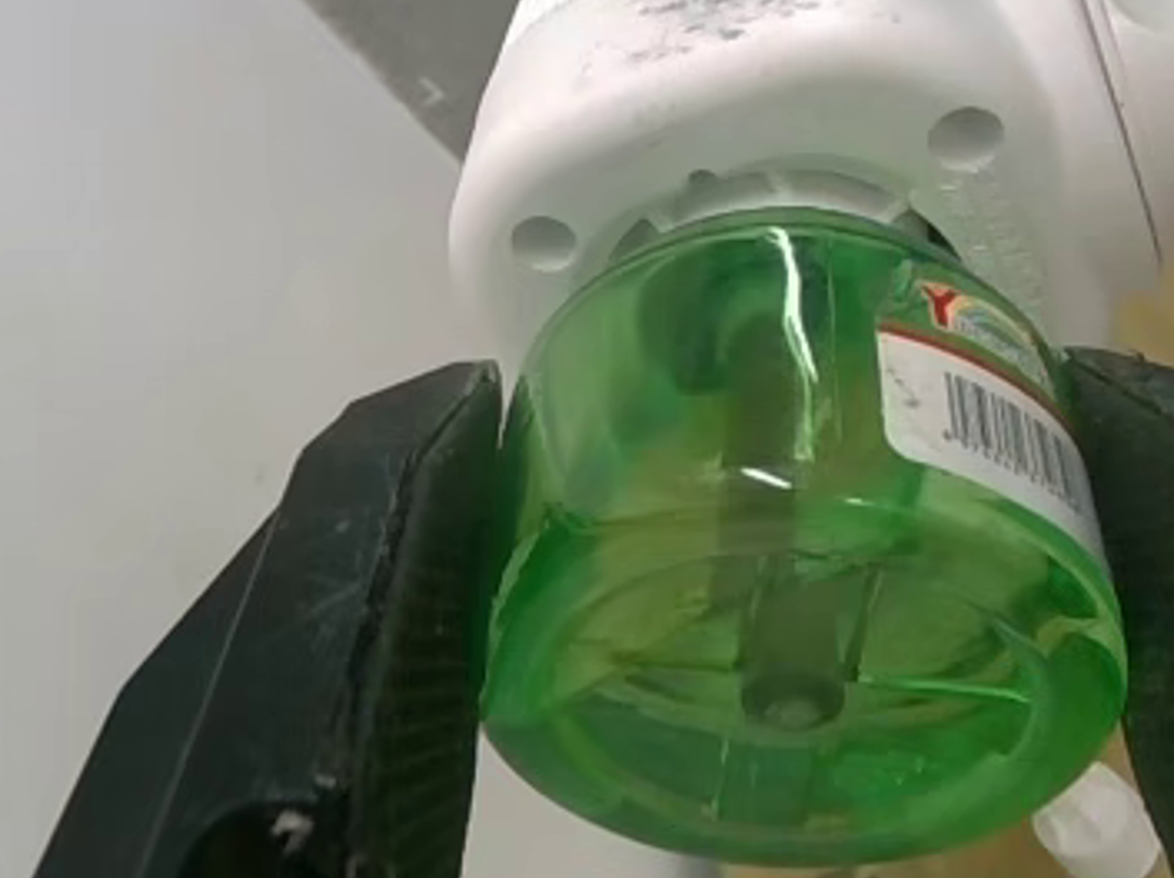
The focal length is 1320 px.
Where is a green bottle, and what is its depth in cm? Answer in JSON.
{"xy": [803, 623], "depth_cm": 8.0}
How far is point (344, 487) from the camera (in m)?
0.08
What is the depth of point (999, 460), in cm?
7.9
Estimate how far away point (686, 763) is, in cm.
8.8
